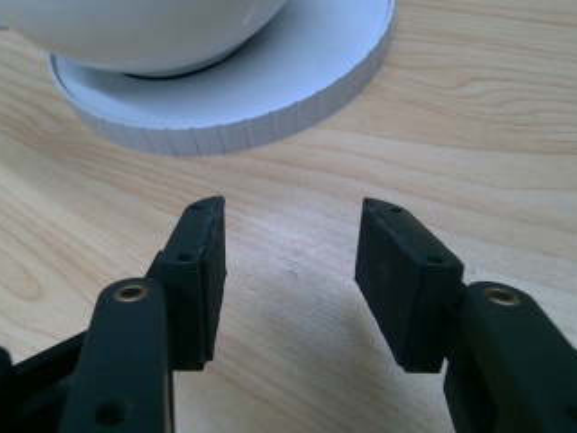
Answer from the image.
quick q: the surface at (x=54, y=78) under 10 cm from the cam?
No.
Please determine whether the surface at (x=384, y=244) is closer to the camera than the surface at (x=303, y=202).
Yes.
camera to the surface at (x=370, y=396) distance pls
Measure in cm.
10.7
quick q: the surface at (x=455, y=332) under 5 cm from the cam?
No.
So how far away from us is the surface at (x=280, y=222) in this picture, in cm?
13.7
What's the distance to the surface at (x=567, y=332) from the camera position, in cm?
11.3
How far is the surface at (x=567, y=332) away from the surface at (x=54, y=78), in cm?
21.1
